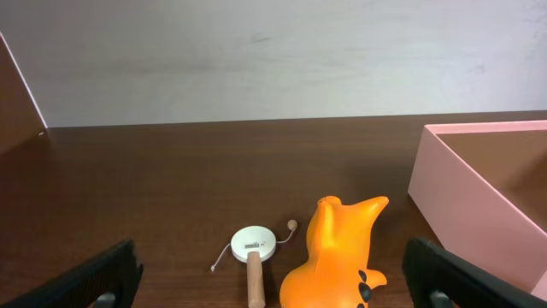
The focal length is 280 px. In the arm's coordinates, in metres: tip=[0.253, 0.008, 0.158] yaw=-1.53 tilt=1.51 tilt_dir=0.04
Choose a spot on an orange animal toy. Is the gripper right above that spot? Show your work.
Orange animal toy: pixel (336, 251)
Where the gripper would land: below the image
Gap right in the image ≈ 0.048 m
Gap up in the image ≈ 0.093 m
Image right, in the arm's axes = (cos(yaw), sin(yaw)) = (cos(-1.53), sin(-1.53)) = (0.041, -0.999)
Image up, in the arm's axes = (-sin(yaw), cos(yaw)) = (0.999, 0.041)
Move = gap right · image right + gap up · image up = 0.048 · (0.041, -0.999) + 0.093 · (0.999, 0.041) = (0.095, -0.044) m
Target = tip + move = (0.253, 0.008) + (0.095, -0.044) = (0.348, -0.036) m
Distance to move = √(0.095² + (-0.044)²) = 0.105 m
Lined up (within 0.02 m)? 0.105 ≥ 0.02, so no
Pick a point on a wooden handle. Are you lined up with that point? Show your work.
Wooden handle: pixel (255, 281)
Where the gripper would land: below the image
Gap right in the image ≈ -0.023 m
Gap up in the image ≈ 0.101 m
Image right, in the arm's axes = (cos(yaw), sin(yaw)) = (cos(-1.53), sin(-1.53)) = (0.041, -0.999)
Image up, in the arm's axes = (-sin(yaw), cos(yaw)) = (0.999, 0.041)
Move = gap right · image right + gap up · image up = -0.023 · (0.041, -0.999) + 0.101 · (0.999, 0.041) = (0.100, 0.027) m
Target = tip + move = (0.253, 0.008) + (0.100, 0.027) = (0.353, 0.035) m
Distance to move = √(0.100² + 0.027²) = 0.104 m
Lined up (within 0.02 m)? 0.104 ≥ 0.02, so no
